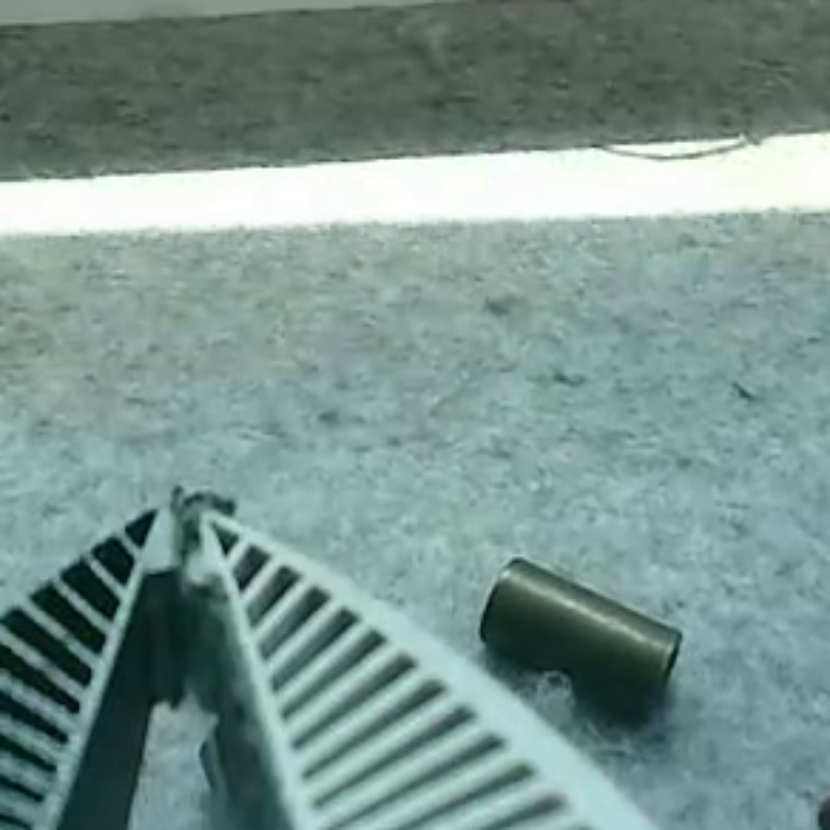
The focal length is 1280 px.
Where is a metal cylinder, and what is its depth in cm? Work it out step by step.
Pixel: (550, 623)
Opposite edges: (487, 597), (666, 678)
Size in the image = √((666 − 487)² + (678 − 597)²) = 196 px
Physical size ≈ 3.5 cm
Distance = focal length × physical size ÷ size in the image = 1280 × 3.5 ÷ 196 = 22.9 cm
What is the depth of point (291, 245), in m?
0.355
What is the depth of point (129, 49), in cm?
44.4
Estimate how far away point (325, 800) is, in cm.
9.1
